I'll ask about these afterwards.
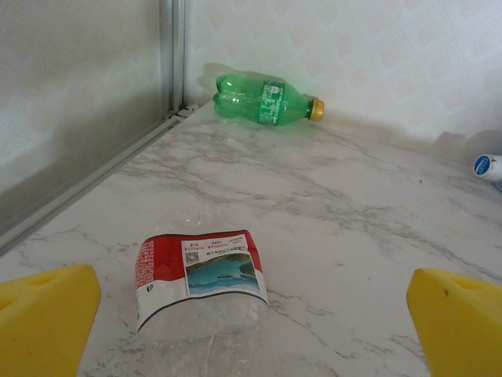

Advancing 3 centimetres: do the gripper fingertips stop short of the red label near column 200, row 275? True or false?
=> True.
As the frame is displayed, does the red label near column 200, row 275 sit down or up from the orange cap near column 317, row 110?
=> down
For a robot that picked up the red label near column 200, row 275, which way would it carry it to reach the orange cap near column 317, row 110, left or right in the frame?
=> right
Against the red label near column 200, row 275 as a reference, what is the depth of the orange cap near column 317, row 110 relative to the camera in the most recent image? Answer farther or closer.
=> farther
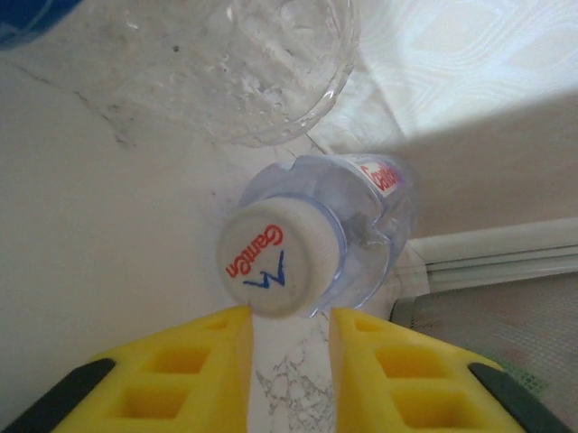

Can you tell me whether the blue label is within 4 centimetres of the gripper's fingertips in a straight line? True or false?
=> False.
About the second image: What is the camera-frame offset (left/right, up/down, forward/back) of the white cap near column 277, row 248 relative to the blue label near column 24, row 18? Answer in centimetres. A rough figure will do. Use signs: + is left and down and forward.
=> -3, 3, 4
